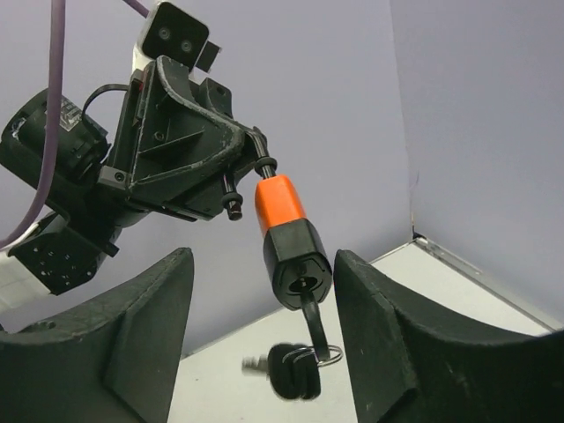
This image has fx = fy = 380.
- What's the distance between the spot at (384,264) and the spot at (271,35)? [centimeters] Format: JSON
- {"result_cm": 58.3}
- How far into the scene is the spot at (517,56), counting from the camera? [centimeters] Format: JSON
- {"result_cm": 58.6}
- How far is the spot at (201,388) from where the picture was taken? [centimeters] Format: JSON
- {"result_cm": 75.3}
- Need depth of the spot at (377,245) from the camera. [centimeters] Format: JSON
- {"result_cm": 101.3}
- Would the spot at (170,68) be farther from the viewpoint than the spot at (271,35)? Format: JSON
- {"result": false}
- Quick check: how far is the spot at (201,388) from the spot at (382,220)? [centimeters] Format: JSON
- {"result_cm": 57.9}
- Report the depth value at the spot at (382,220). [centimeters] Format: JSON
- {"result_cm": 98.8}
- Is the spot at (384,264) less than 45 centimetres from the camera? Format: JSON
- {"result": false}
